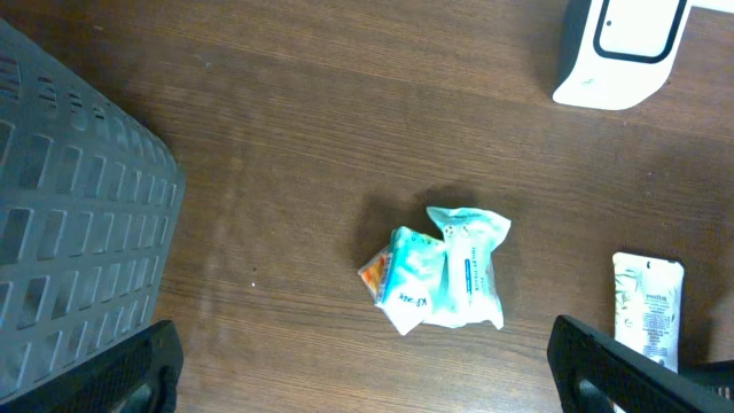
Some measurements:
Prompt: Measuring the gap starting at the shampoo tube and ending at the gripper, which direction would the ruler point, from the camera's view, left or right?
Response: Left

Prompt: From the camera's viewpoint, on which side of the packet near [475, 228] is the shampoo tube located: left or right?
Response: Right

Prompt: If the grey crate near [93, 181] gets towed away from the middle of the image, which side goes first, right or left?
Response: Left

